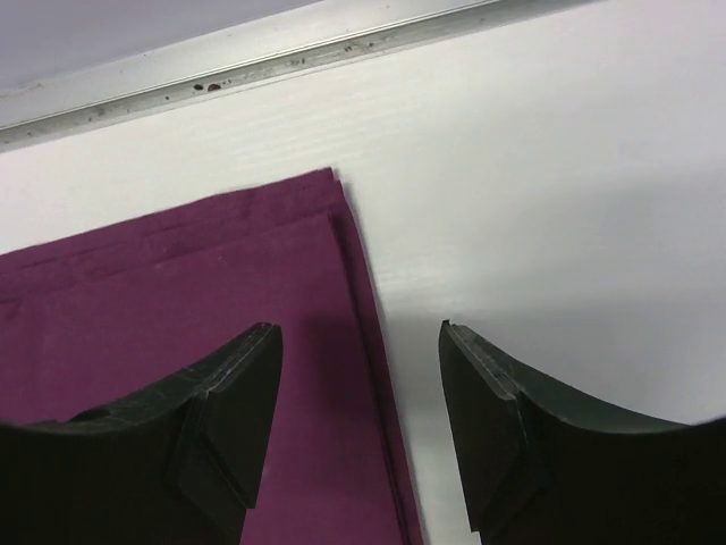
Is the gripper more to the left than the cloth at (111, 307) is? no
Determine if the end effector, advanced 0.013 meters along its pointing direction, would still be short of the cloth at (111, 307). yes
